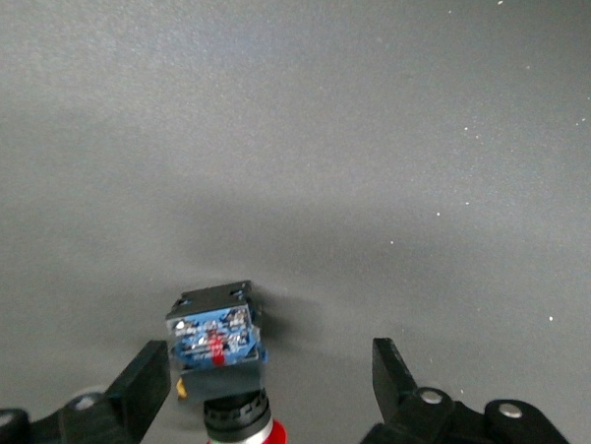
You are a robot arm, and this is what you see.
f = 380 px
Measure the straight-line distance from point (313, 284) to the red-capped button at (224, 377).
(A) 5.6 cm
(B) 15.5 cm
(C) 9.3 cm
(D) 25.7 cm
A

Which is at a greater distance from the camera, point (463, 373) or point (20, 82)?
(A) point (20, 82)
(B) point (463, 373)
B

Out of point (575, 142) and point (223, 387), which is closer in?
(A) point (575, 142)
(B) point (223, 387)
B

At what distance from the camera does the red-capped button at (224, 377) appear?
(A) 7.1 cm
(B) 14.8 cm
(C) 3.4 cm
B

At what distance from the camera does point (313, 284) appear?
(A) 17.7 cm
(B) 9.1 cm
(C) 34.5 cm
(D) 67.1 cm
A

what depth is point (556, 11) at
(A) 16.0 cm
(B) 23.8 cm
A

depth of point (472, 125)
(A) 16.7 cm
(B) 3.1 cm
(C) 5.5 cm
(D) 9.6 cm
A

